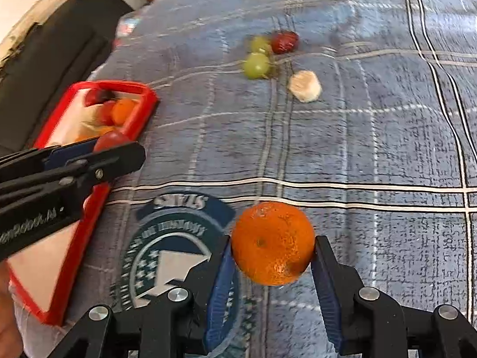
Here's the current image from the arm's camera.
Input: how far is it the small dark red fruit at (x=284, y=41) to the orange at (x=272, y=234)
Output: They're about 9.0in apart.
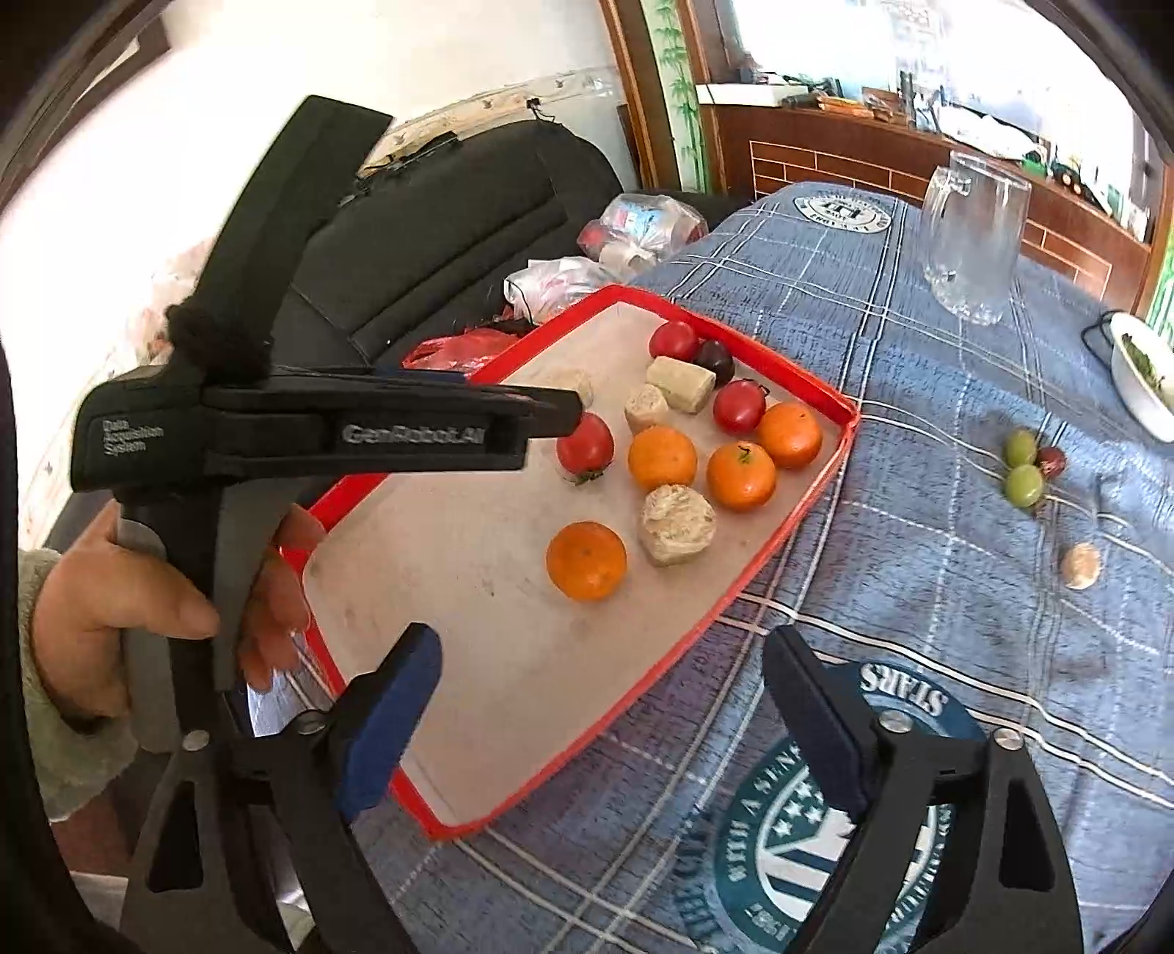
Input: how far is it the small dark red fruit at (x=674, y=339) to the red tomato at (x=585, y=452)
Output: They're about 3.9in apart.
